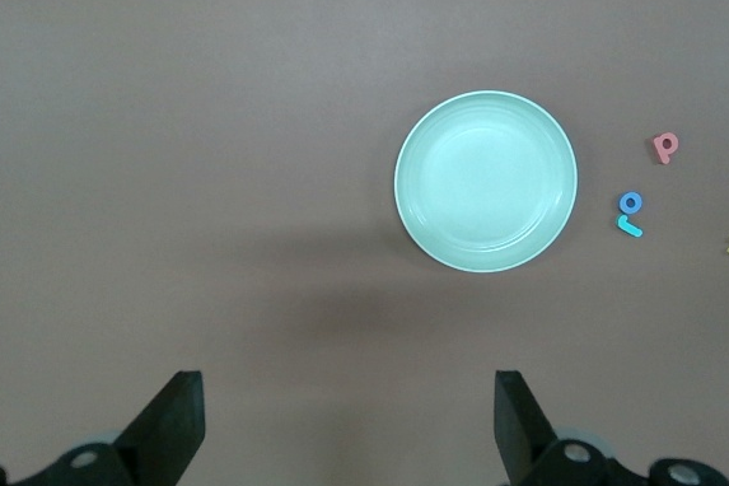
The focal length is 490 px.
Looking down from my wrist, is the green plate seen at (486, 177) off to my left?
No
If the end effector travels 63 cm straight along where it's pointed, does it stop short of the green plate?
No
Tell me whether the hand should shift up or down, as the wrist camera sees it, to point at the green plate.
Up
